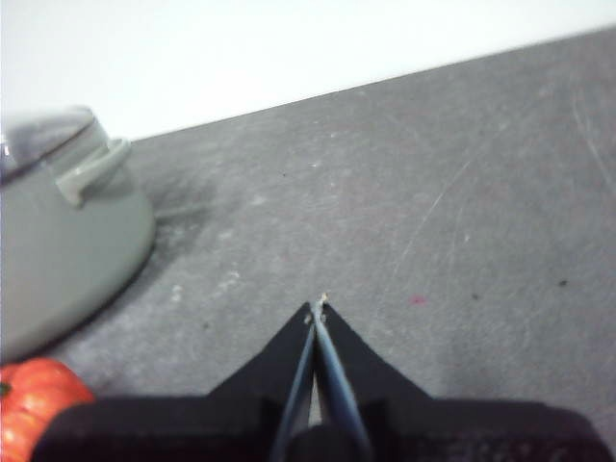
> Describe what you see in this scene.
A dark grey, scuffed surface fills most of the view, with a plain white background behind it. A grey pot with a side handle stands at the left, and part of a ribbed orange-red object that looks like a small pumpkin or tomato is in the lower left corner. The dark gripper shows along the bottom edge.
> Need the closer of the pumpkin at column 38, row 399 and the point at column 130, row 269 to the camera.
The pumpkin at column 38, row 399 is closer to the camera.
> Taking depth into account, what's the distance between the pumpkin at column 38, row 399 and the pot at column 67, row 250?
Best guess: 12.7 cm.
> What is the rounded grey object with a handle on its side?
A cooking pot
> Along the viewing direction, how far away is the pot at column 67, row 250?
I'd estimate 33.5 cm.
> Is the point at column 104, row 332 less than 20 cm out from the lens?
No.
